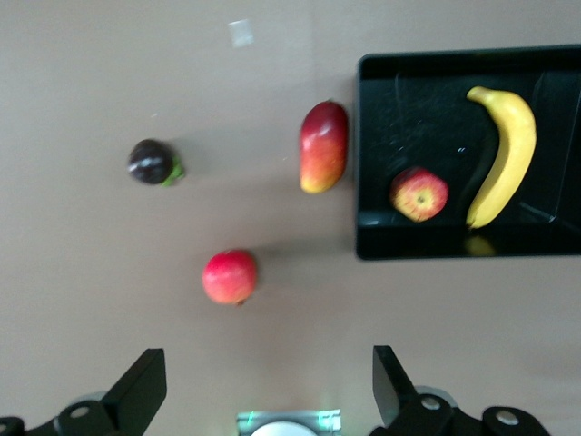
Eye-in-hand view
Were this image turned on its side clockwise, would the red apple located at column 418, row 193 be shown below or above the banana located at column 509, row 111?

above

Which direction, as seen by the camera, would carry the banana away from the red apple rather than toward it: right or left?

right

